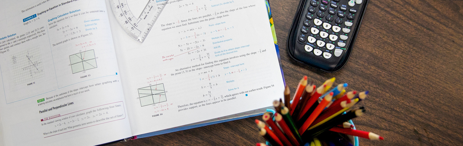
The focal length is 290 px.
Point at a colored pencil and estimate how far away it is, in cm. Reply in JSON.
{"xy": [333, 123], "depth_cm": 34.9}
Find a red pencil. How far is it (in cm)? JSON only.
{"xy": [357, 133], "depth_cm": 34.8}
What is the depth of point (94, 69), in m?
0.510
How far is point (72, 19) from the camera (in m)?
0.521
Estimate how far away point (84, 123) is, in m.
0.512
